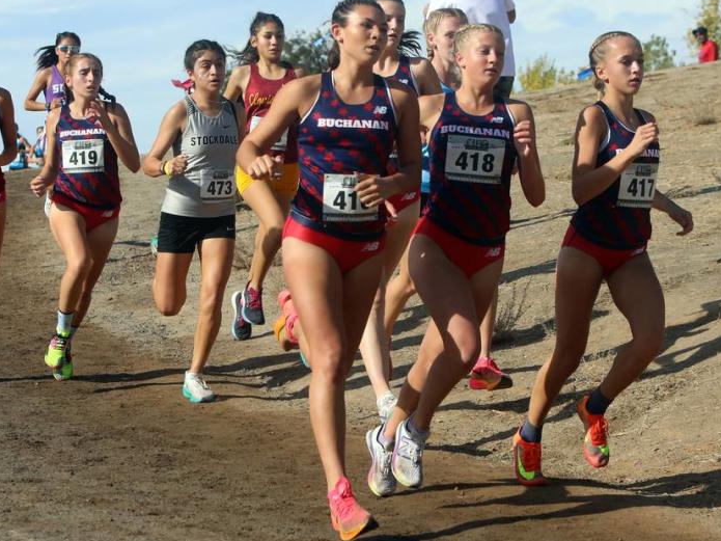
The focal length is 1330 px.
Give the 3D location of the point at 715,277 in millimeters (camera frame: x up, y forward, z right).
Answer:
(-54, 9933, 2649)

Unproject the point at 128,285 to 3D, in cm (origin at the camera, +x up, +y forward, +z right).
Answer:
(-16, 1433, -252)

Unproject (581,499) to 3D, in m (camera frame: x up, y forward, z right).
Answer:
(-1.09, 6.34, 1.05)

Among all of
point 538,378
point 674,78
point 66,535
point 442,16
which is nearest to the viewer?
point 66,535

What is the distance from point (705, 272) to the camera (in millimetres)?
10129

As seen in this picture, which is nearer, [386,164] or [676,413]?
[386,164]

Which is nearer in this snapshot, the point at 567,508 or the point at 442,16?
the point at 567,508

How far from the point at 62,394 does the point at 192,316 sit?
10.4 ft

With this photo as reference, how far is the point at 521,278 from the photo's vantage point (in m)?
11.4

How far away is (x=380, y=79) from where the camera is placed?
5.94 meters

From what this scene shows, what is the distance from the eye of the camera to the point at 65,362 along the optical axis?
957 cm

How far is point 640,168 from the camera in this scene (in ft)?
20.7

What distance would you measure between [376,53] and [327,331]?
4.12 ft

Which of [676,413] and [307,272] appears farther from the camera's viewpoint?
[676,413]

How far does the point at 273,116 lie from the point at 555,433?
117 inches

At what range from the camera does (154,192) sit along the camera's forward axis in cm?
2118

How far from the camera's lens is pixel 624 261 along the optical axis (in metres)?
6.36

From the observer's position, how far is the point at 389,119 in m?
5.81

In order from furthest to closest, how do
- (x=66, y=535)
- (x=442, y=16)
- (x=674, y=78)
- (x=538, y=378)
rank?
(x=674, y=78)
(x=442, y=16)
(x=538, y=378)
(x=66, y=535)

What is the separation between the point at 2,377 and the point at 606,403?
5012mm

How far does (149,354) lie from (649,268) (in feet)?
18.3

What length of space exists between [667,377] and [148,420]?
10.6 feet

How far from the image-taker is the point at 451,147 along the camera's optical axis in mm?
6218
